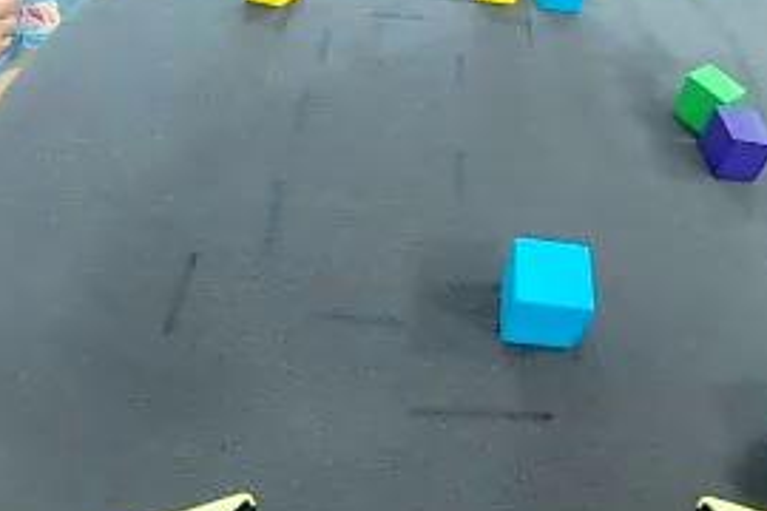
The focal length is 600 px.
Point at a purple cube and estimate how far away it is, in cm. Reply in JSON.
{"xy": [740, 140], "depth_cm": 29.5}
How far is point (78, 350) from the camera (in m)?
0.20
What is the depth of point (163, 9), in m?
0.35
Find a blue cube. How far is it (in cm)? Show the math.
Position in the image: (549, 282)
Edges: (545, 344), (553, 242)
Span in the image = sqrt((553 - 545)^2 + (344 - 242)^2) = 102 px
True span: about 4.0 cm
Depth = focal length * true span / span in the image = 600 * 4.0 / 102 = 23.5 cm
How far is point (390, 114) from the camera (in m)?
0.31
